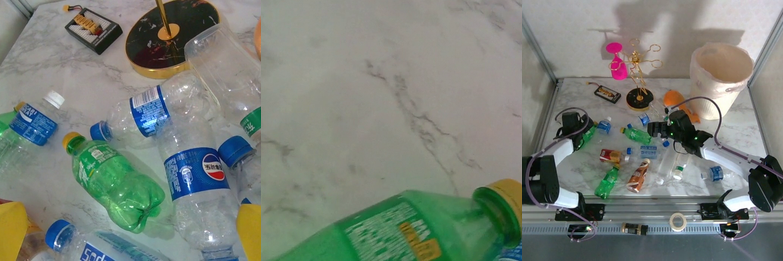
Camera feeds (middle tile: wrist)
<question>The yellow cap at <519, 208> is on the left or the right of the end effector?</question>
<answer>right</answer>
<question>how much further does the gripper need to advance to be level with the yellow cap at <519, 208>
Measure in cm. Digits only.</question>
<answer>3</answer>
